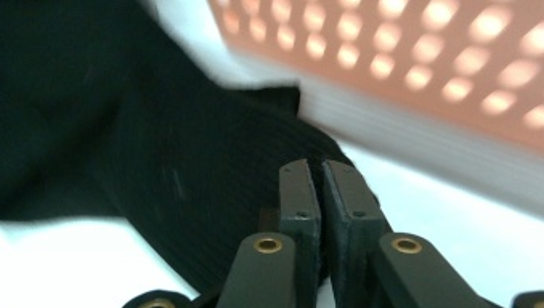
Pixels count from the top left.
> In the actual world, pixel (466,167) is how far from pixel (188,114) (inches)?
roughly 4.5 inches
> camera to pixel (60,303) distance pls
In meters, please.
0.132 meters from the camera.
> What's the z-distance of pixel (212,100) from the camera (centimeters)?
Close to 14.4 centimeters.
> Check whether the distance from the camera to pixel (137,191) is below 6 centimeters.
no
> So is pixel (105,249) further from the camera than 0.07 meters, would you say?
yes
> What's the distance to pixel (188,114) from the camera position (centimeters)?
14.0 centimeters or so.
